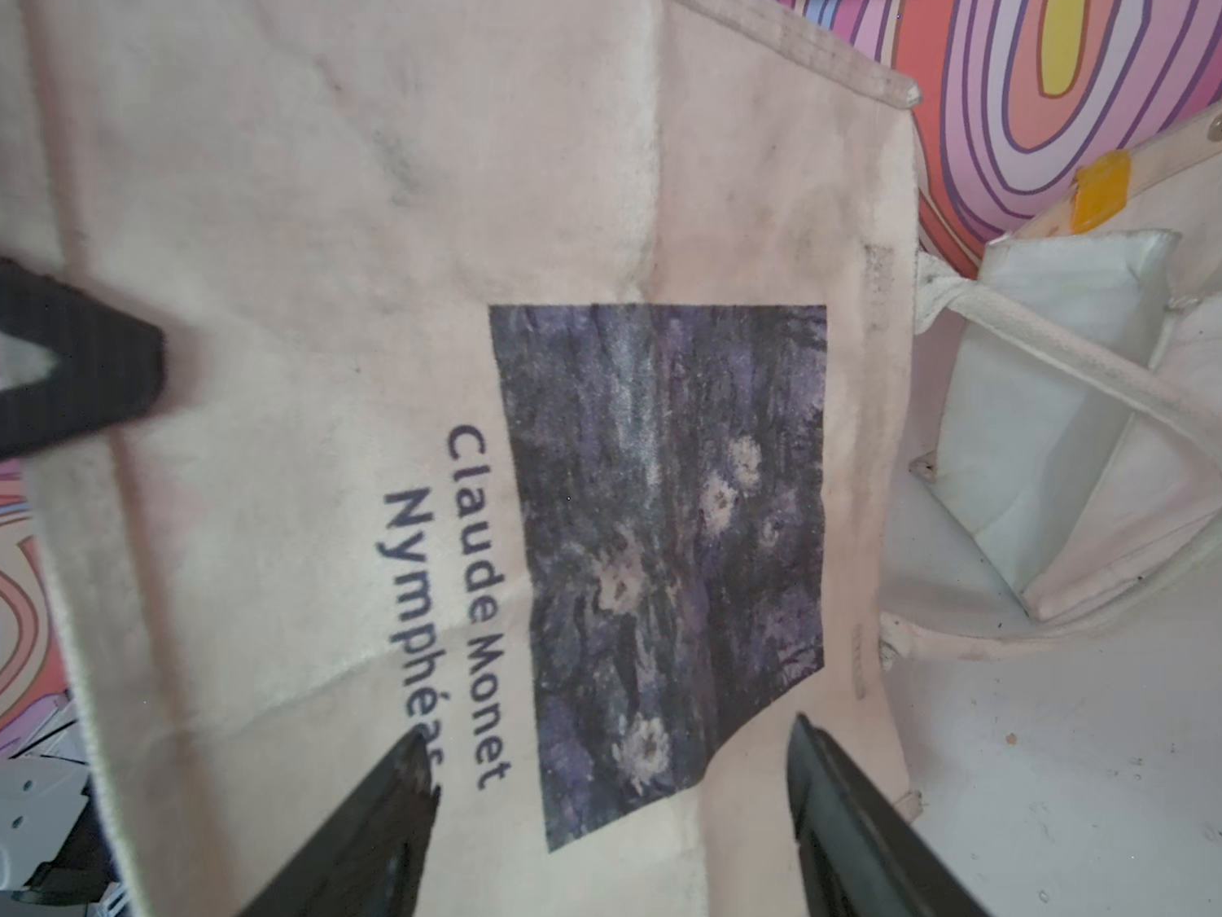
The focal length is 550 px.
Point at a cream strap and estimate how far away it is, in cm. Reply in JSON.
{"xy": [946, 291], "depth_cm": 24.2}
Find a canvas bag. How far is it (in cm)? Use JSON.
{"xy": [501, 220], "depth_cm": 14.8}
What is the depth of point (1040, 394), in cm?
35.0
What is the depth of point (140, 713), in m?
0.112
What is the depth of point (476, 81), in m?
0.139
